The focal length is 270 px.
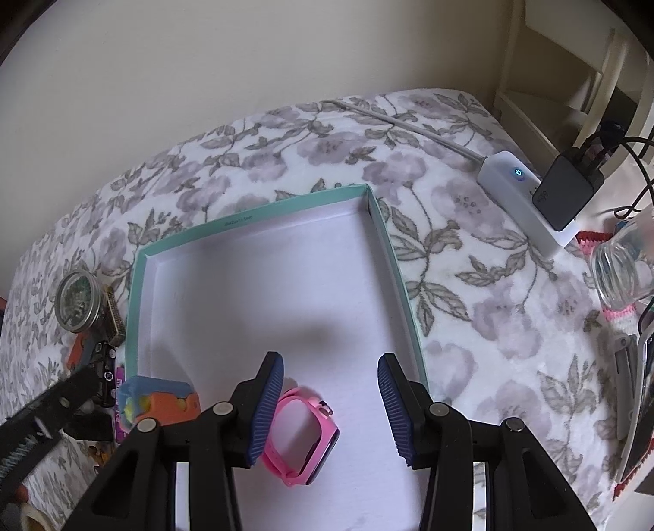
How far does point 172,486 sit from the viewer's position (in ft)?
0.166

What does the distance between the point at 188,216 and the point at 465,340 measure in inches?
11.78

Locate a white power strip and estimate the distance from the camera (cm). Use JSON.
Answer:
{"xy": [522, 201], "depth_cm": 19.3}

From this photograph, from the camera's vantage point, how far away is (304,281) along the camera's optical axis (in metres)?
0.209

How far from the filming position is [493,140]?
0.882 ft

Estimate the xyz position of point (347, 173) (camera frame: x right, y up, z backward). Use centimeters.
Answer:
(2.1, 9.4, -26.0)

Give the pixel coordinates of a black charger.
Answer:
(565, 192)

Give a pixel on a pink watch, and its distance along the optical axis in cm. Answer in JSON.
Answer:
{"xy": [310, 434], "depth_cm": 15.5}

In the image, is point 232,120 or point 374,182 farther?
point 232,120

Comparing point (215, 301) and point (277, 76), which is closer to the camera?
point (215, 301)

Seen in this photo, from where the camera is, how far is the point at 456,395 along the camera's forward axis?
6.11 inches

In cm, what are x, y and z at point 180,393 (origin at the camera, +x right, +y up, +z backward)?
(-10.4, -8.8, -15.1)

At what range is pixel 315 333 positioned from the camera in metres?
0.189

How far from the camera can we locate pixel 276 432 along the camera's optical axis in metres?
0.158

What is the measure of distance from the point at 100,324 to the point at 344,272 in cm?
27.3

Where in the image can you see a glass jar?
(625, 270)

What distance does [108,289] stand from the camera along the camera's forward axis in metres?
0.237

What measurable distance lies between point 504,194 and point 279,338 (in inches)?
9.59

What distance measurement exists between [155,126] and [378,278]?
1.377 ft

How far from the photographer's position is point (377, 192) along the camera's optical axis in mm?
244

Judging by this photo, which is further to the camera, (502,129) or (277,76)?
(277,76)
